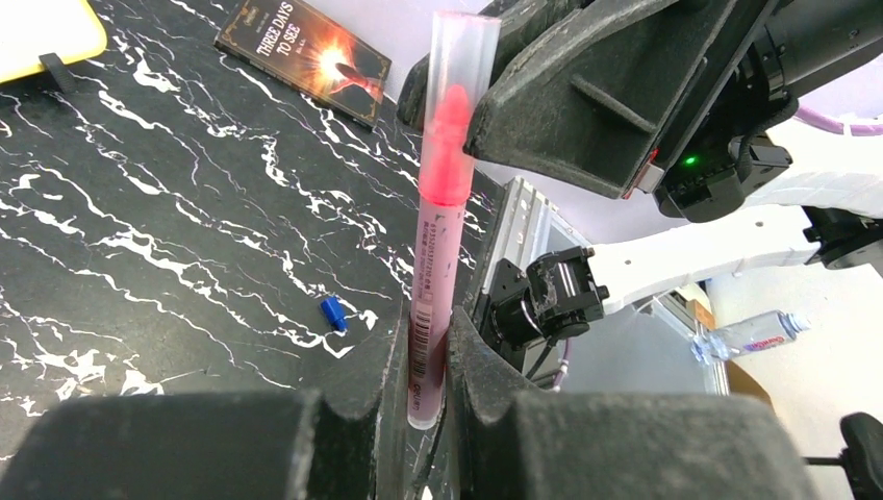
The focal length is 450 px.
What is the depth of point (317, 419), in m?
0.04
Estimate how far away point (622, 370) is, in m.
0.68
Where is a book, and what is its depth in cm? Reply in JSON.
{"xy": [280, 35], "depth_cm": 56.8}
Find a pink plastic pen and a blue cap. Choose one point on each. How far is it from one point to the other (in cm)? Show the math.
Pink plastic pen: at (464, 31), depth ~ 8.4 cm
Blue cap: at (332, 309), depth ~ 43.2 cm
Difference across the image ~ 14.0 cm
Depth difference = 43.2 - 8.4 = 34.8 cm
Distance = sqrt(difference across the image**2 + depth difference**2) = sqrt(14.0**2 + 34.8**2) = 37.5 cm
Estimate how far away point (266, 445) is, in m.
0.03
